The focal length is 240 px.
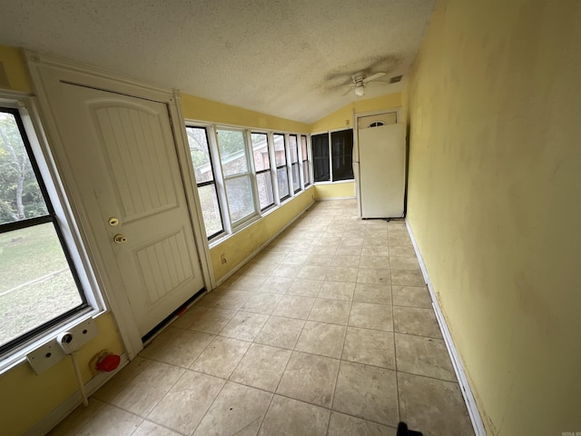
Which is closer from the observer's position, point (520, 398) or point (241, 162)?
point (520, 398)

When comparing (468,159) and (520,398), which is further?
(468,159)

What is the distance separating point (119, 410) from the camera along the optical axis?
147 centimetres

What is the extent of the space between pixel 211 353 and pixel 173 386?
30 cm

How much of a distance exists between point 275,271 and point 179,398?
64.8 inches

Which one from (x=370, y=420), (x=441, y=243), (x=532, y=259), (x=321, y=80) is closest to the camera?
(x=532, y=259)

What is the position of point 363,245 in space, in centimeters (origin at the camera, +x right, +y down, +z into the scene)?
(107, 40, 343)

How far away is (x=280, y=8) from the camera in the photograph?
1.63m

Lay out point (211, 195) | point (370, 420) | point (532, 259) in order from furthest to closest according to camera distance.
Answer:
point (211, 195)
point (370, 420)
point (532, 259)

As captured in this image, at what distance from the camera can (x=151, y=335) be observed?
203cm

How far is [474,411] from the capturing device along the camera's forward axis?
120cm

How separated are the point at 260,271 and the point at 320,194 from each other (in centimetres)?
388

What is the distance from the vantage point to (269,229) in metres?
3.98

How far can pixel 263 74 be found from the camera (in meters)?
2.53

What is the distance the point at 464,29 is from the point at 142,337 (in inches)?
122

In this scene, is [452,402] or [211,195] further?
[211,195]

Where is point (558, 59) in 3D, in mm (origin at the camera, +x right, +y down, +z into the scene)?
(718, -424, 629)

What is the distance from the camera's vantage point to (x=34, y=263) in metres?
1.39

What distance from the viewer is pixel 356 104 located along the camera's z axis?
5.50 m

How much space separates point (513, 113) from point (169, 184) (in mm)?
2345

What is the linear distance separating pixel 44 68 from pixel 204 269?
196cm

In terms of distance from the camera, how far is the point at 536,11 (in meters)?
0.71

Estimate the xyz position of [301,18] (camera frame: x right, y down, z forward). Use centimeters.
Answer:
(9, -153, 181)
